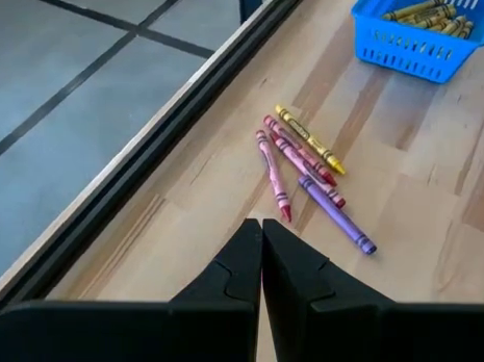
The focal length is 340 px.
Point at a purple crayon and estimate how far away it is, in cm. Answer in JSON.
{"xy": [339, 217], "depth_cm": 25.3}
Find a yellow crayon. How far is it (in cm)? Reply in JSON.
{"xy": [286, 117], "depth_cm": 31.5}
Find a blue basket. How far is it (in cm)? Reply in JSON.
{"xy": [413, 50], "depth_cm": 30.4}
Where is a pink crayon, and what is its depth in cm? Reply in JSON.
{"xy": [284, 147], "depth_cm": 29.5}
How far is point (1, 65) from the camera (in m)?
1.930
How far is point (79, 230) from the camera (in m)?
0.263
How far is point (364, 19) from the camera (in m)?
0.305
